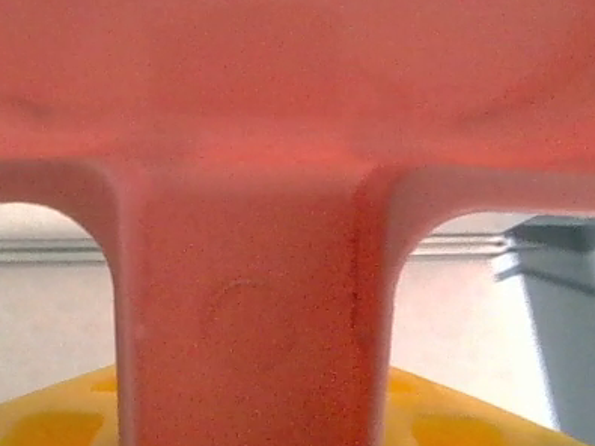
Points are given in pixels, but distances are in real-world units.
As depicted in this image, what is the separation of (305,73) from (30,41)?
0.04 metres

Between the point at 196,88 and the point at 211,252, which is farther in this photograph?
the point at 196,88

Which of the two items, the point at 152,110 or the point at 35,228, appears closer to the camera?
the point at 152,110

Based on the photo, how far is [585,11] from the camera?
0.274 ft

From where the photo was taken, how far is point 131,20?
7.8 centimetres

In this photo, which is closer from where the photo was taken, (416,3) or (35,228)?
(416,3)

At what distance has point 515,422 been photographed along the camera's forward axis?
0.233 ft

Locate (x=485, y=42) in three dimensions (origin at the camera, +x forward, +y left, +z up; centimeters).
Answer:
(8.3, -2.6, 2.5)

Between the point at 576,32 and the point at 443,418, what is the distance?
0.181 feet

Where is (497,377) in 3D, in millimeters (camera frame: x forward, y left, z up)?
(956, -310, -240)

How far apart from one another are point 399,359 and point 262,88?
0.90 metres

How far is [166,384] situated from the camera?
5.7 cm

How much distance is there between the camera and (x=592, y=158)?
70 millimetres

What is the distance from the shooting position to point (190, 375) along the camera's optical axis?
5.7 centimetres

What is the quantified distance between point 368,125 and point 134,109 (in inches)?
1.29

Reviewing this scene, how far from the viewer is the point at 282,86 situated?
8.2 centimetres

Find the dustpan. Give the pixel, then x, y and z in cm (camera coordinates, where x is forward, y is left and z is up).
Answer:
[247,23], at (8.0, 0.7, 2.8)

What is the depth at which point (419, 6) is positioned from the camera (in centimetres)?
8.2
